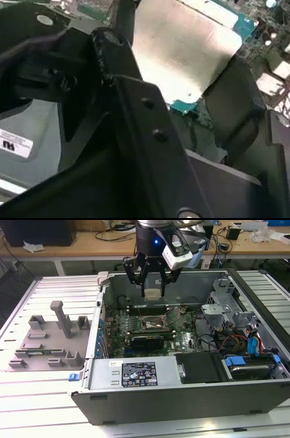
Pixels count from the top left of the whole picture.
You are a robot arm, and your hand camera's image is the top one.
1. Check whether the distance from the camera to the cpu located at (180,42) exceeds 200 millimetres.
no
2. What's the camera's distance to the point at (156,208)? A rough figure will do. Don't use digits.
sixty-five millimetres
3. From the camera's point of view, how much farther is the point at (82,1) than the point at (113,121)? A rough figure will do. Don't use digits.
two hundred twenty-three millimetres
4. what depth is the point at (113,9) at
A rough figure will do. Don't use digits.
one hundred thirty-nine millimetres
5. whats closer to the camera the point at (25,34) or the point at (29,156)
the point at (25,34)
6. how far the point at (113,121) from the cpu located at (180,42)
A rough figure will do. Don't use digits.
sixty-seven millimetres
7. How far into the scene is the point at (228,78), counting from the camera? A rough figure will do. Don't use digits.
one hundred forty-eight millimetres
